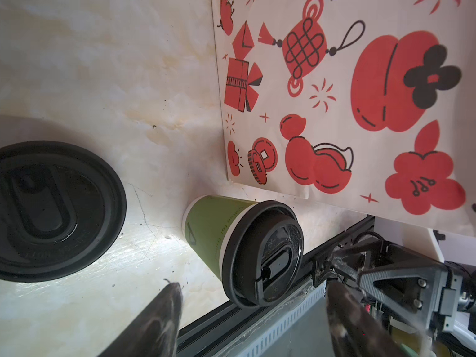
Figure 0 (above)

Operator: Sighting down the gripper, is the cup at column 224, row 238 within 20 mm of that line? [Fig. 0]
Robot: Nope
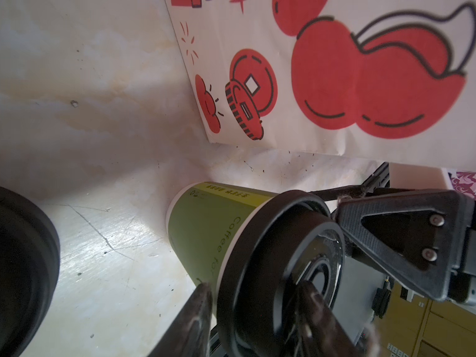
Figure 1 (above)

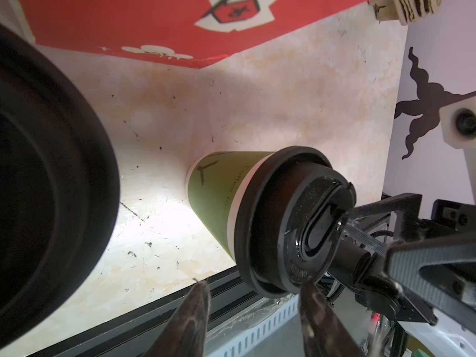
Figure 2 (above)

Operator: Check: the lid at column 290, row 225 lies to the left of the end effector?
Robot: Nope
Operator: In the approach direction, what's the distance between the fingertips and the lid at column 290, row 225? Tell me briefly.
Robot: Looks like 22 mm.
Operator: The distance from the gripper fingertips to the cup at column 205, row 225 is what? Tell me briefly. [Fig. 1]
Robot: Looks like 48 mm.
